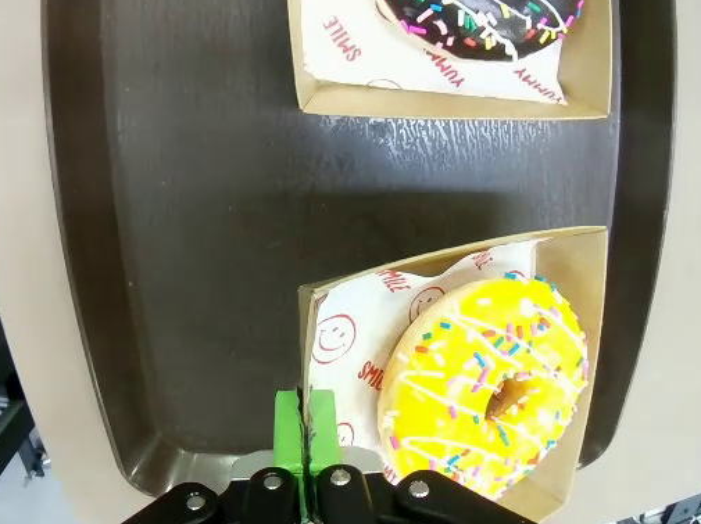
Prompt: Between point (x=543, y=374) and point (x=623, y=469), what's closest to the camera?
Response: point (x=543, y=374)

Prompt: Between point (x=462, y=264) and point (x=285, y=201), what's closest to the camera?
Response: point (x=462, y=264)

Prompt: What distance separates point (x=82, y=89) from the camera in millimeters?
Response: 194 mm

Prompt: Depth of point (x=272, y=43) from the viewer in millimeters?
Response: 204 mm

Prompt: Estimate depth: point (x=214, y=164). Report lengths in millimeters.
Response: 219 mm

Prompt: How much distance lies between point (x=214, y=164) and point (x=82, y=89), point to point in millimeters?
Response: 71 mm

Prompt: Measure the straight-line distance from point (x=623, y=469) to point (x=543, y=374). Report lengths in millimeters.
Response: 218 mm

